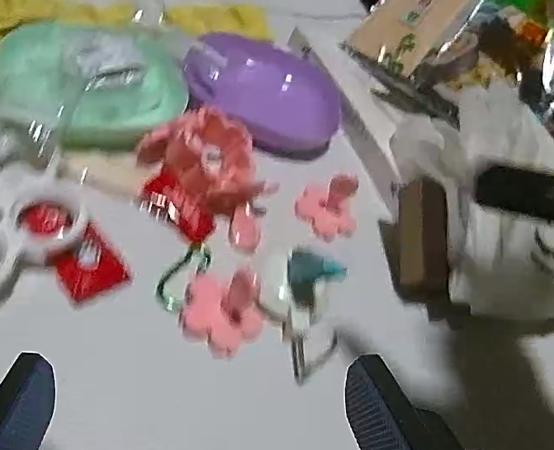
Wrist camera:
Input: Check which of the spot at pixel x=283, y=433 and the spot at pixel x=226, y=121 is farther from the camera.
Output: The spot at pixel x=226, y=121
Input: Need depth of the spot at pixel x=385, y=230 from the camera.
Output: 34.6 cm
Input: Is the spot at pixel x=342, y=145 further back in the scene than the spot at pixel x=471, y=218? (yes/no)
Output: Yes
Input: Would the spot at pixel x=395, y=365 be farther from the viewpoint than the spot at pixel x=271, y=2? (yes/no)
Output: No
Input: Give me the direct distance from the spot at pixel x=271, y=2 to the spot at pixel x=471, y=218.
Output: 35.3 cm
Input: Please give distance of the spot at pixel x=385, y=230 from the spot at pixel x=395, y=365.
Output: 10.4 cm
